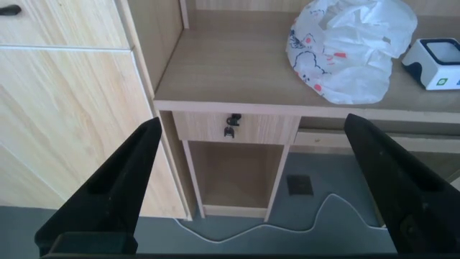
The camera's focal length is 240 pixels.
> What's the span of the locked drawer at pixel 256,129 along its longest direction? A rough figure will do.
11 inches.
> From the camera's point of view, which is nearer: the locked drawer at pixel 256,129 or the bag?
The bag.
